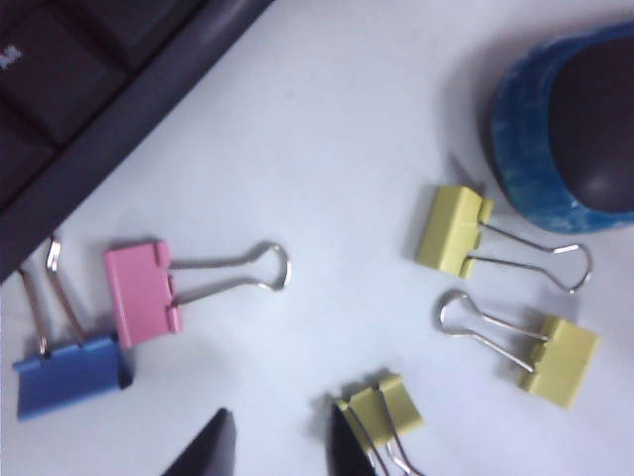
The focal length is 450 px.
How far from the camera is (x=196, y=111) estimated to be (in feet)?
0.40

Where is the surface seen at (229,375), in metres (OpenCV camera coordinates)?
(-0.027, 0.039, 0.128)

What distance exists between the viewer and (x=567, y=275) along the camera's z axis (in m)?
0.14

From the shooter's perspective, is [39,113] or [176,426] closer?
[39,113]

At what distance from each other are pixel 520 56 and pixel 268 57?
76 millimetres

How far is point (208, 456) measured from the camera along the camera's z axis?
0.08m

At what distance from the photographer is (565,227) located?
0.12 metres

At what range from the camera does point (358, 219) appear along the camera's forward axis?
131 millimetres

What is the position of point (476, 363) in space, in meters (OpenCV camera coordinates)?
(0.048, 0.039, 0.142)

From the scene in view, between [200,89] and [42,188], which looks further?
[200,89]

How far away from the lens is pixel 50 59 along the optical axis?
92 millimetres

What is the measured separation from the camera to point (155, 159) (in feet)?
0.39

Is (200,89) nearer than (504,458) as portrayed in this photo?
Yes

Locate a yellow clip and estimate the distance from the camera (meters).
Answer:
(384, 408), 0.132 meters

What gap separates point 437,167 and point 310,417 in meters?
0.08

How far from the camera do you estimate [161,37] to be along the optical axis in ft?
0.33

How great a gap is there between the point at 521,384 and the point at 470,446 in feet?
0.09

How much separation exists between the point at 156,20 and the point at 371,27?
5.9 cm
